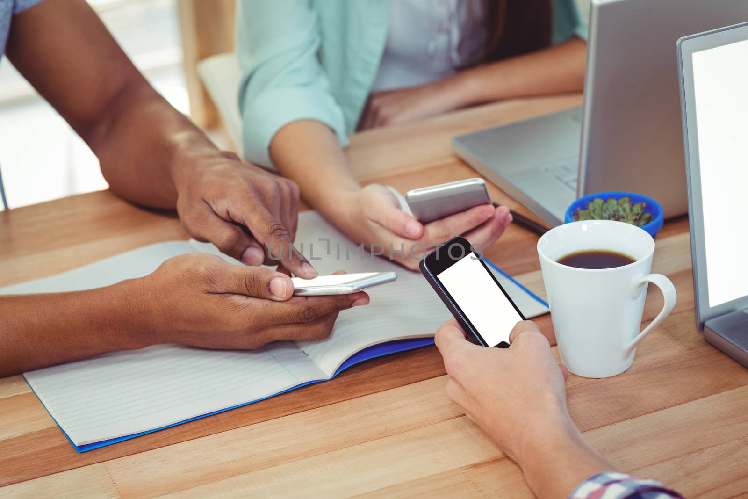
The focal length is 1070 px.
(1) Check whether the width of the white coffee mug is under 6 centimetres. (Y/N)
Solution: N
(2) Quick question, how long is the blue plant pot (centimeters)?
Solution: 7.5 centimetres or so.
